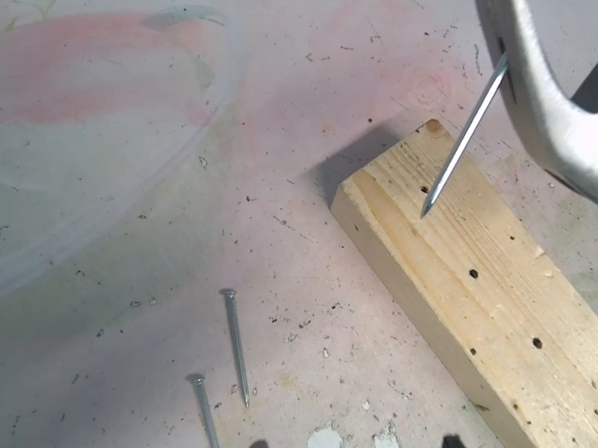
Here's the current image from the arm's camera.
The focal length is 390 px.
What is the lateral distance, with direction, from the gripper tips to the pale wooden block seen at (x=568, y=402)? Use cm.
Estimate: 11.2 cm right.

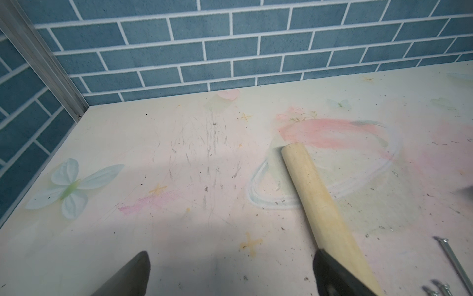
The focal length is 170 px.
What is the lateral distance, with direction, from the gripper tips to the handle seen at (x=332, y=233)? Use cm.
Estimate: 9.7 cm right.

